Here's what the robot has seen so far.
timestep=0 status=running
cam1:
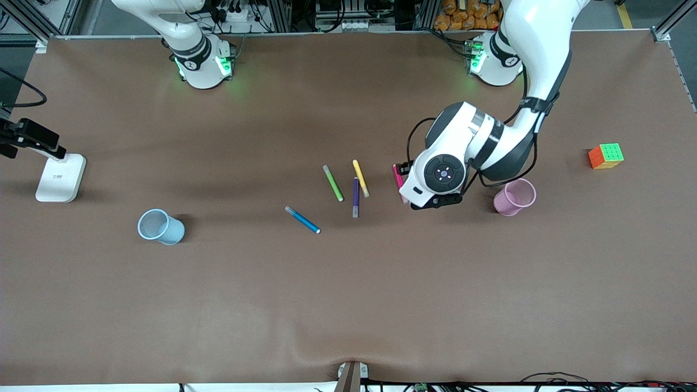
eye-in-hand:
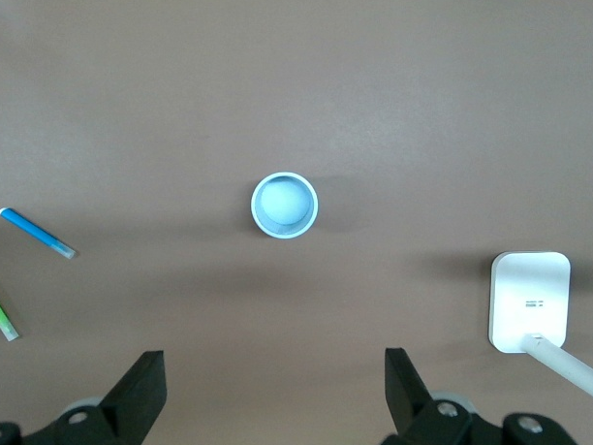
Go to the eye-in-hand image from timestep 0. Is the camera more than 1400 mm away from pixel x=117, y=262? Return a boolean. False
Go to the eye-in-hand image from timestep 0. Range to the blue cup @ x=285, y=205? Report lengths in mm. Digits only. 596
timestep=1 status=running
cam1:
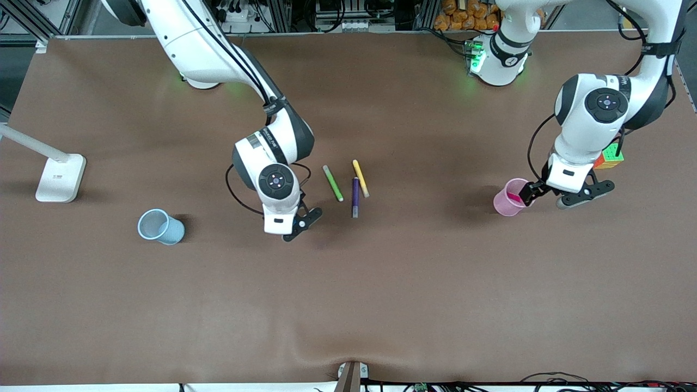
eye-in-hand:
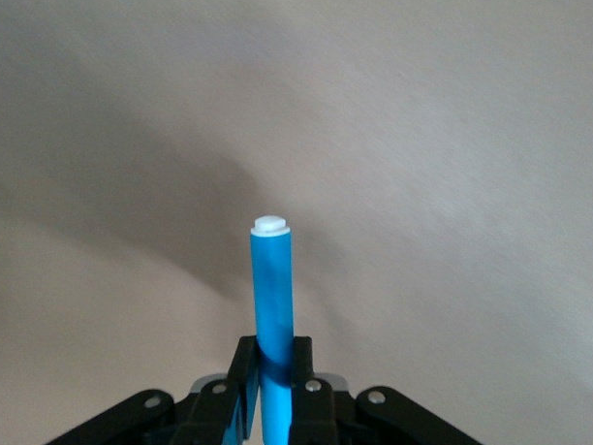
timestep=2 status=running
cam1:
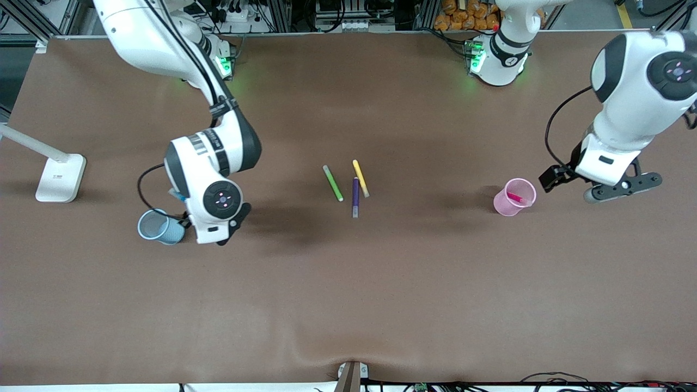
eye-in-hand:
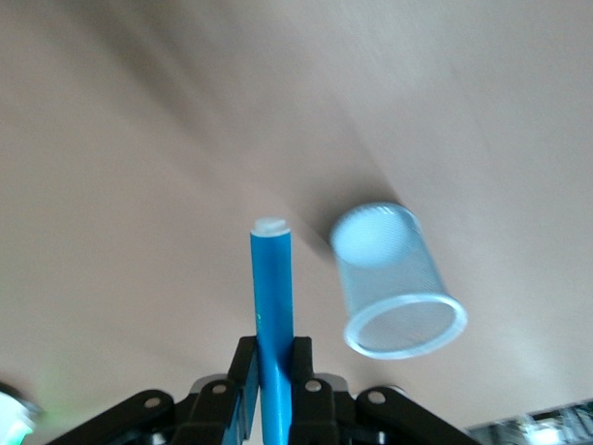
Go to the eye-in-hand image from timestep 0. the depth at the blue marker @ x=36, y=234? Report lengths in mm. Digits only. 604
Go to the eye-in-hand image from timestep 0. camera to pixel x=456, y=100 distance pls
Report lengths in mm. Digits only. 570
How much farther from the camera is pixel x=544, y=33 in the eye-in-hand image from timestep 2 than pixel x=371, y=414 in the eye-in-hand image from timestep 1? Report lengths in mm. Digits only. 127
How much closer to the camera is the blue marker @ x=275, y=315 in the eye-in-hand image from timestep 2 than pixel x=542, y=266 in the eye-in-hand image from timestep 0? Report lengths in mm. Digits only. 450
